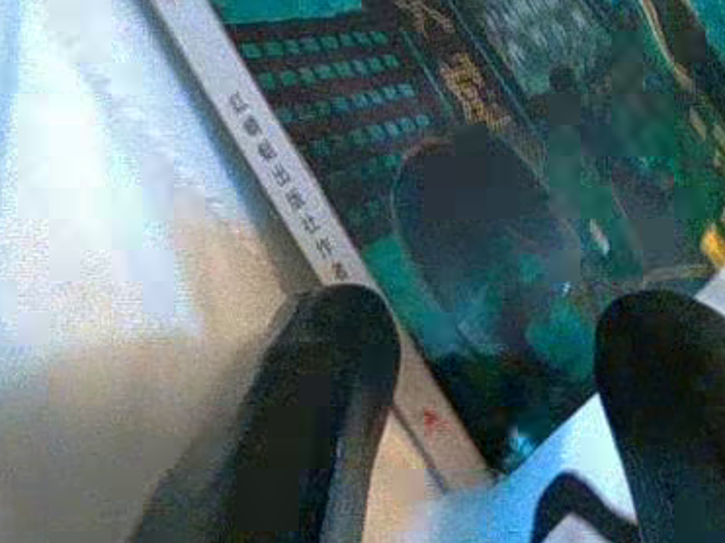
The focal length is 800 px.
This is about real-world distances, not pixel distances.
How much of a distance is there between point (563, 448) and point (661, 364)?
43 mm

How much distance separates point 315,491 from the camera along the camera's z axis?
6.5 centimetres

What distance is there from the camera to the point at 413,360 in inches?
4.32

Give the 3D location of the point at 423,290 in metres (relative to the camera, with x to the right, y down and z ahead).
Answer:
(0.009, 0.003, 0.111)

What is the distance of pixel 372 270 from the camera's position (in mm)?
109

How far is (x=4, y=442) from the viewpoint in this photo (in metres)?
0.09

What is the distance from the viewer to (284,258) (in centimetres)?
10.9

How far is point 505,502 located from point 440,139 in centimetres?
5.5

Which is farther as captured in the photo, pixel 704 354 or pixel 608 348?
pixel 608 348

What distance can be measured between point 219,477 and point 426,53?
0.08 meters

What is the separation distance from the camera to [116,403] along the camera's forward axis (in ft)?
0.31

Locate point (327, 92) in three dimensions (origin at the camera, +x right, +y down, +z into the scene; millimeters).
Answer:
(-5, -25, 111)

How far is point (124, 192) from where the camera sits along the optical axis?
10.0 centimetres

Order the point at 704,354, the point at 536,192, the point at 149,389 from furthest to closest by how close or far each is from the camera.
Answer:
1. the point at 536,192
2. the point at 149,389
3. the point at 704,354

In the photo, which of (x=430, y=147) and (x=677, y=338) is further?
(x=430, y=147)

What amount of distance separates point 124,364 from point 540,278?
6.1 centimetres

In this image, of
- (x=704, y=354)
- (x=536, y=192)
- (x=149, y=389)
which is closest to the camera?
(x=704, y=354)

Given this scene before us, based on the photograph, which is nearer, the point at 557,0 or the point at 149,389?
the point at 149,389

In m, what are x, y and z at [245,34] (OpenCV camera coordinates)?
(-0.015, -0.032, 0.107)

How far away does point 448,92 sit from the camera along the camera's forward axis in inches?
4.78

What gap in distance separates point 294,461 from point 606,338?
0.05 m

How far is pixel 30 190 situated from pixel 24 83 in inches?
0.51

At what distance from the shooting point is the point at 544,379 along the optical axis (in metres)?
0.12
